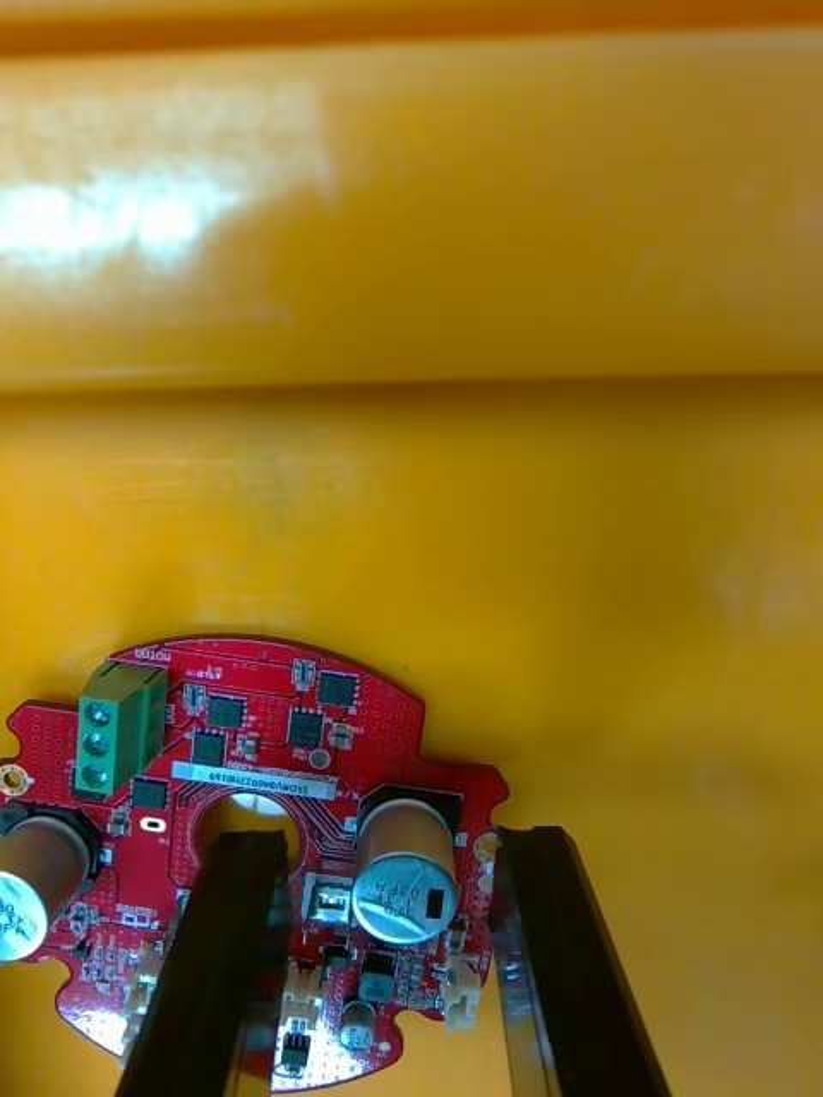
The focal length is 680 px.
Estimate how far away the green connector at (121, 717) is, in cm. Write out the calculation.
Real span ~ 2.0 cm
Edge pixels: (116, 790), (126, 664)
Apparent span = sqrt((126 - 116)**2 + (790 - 664)**2) = 126 px
Depth = focal length * real span / apparent span = 680 * 2.0 / 126 = 10.8 cm
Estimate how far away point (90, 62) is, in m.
0.087
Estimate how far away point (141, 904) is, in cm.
12.1
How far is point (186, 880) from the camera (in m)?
0.120
